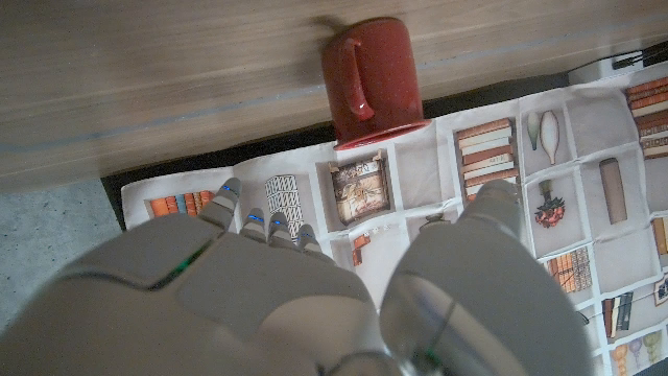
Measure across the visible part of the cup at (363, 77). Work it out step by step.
True size ~ 7.4 cm
Edges: (326, 85), (415, 67)
Apparent size = sqrt((415 - 326)**2 + (85 - 67)**2) = 91 px
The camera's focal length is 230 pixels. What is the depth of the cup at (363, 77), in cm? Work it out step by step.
Depth = focal length * true size / apparent size = 230 * 7.4 / 91 = 18.7 cm
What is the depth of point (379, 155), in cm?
52.0
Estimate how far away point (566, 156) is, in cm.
60.9
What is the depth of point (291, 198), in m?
0.486
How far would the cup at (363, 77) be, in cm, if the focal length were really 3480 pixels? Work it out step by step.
Depth = focal length * true size / apparent size = 3480 * 7.4 / 91 = 283.0 cm
